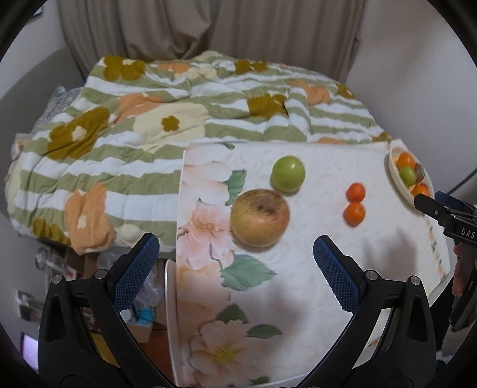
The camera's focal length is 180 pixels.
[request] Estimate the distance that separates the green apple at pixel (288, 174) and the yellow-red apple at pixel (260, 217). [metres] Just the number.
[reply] 0.092
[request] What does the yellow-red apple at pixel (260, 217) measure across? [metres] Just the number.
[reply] 0.069
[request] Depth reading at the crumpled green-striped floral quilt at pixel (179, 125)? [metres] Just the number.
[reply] 0.604
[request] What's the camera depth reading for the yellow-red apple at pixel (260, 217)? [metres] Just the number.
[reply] 0.194
